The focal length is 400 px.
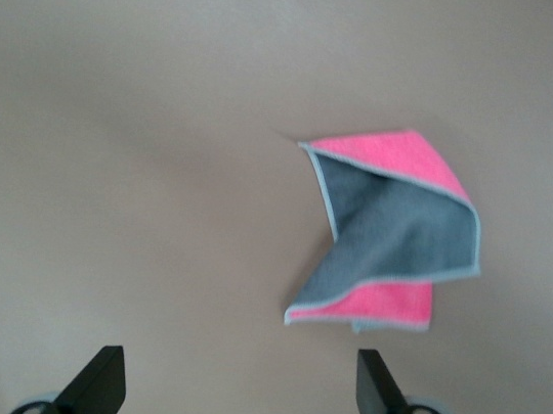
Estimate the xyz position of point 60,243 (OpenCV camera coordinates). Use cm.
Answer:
(-26.1, 4.5, 47.3)

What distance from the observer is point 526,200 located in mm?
355

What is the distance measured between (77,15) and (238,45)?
0.18m

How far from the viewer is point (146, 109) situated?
41.3cm

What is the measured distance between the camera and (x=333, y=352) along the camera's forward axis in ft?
1.40

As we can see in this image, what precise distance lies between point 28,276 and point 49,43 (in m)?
0.28

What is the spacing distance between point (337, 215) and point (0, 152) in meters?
0.40

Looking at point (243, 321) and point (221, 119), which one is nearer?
point (221, 119)

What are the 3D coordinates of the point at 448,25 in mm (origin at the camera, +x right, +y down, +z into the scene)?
(146, -155, 339)

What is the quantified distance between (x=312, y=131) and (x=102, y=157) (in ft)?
0.77

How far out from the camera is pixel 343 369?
428 millimetres

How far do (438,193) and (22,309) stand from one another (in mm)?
525

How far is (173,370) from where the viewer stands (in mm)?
476

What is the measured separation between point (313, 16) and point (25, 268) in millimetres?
453

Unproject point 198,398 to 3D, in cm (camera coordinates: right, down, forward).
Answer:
(-9.6, 23.4, 47.7)

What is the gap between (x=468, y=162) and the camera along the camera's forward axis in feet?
1.18

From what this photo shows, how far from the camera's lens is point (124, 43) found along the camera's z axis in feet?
1.32

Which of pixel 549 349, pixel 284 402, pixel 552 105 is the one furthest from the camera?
pixel 284 402

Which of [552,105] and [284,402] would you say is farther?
[284,402]

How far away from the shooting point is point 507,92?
340mm

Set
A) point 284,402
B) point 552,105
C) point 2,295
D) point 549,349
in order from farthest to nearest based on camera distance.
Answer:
point 2,295 → point 284,402 → point 549,349 → point 552,105

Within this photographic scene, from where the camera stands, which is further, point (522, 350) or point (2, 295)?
point (2, 295)

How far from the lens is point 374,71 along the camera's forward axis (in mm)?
359
